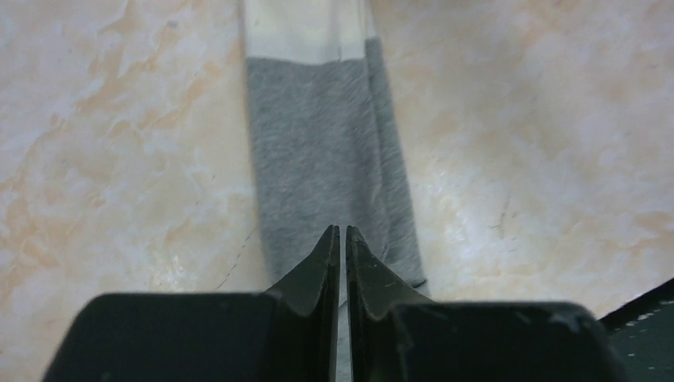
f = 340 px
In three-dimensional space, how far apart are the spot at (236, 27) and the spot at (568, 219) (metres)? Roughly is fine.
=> 0.25 metres
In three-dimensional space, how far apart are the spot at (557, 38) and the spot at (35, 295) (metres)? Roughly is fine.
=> 0.36 metres
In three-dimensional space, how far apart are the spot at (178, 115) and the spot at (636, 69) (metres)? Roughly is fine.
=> 0.30 metres
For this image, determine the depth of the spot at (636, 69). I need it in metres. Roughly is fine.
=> 0.23 metres
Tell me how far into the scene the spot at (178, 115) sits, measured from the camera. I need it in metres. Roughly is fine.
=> 0.20 metres
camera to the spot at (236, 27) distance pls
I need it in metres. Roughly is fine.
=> 0.21 metres
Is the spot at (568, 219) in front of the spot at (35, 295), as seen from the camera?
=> no
